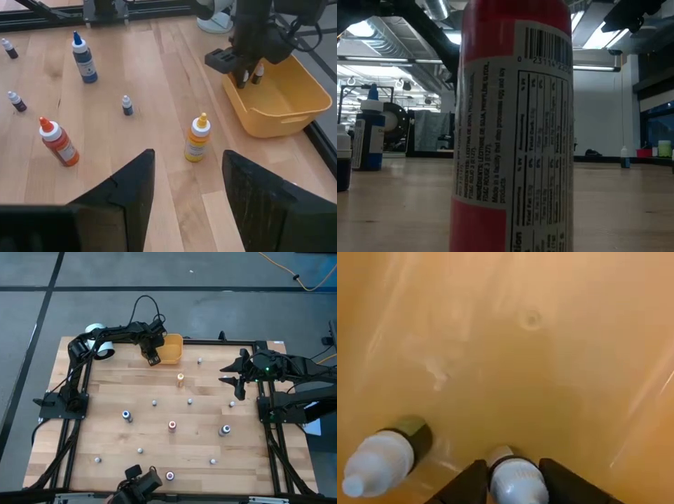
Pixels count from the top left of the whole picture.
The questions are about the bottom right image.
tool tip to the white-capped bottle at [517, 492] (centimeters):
2.6
